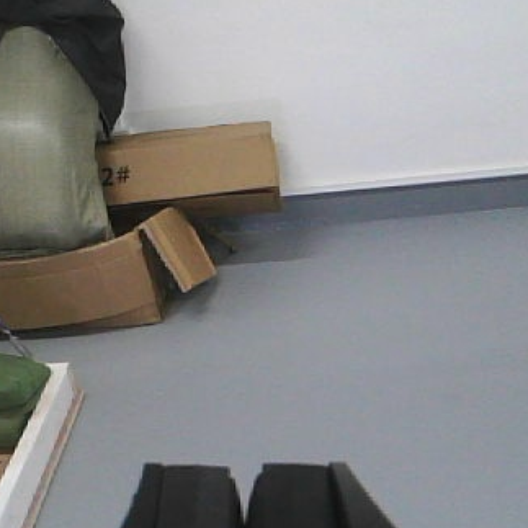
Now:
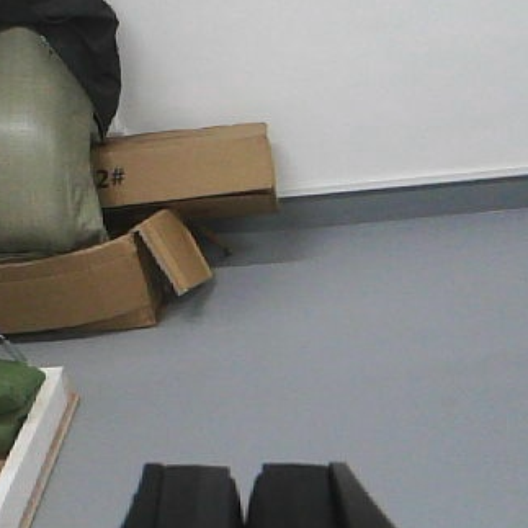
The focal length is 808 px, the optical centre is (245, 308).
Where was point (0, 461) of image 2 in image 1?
[7, 456]
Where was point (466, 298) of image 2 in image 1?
[469, 296]
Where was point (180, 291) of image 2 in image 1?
[185, 289]
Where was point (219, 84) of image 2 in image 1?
[224, 83]
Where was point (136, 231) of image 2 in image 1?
[141, 228]
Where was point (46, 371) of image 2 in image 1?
[52, 367]
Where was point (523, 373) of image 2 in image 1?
[525, 370]
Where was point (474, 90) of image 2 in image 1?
[478, 89]
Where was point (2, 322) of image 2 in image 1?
[9, 319]
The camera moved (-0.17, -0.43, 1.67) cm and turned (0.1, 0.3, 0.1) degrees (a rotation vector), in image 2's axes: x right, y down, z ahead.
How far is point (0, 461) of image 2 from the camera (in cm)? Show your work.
Same point in image 1: (7, 456)
Lens distortion: small
With the camera's turn undone = (7, 456) rotated by (-0.1, -0.3, -0.1) degrees = (3, 458)
Shift in x = 3 − 0 = 3 px, too small to triangulate
Depth by eye ≈ 160.8 cm
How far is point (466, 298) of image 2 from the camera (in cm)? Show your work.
Same point in image 1: (469, 296)
Lens distortion: small
With the camera's turn undone = (469, 296) rotated by (-0.1, -0.3, -0.1) degrees = (464, 297)
Shift in x = 464 − 466 = -2 px, too small to triangulate
Depth by eye ≈ 200.4 cm
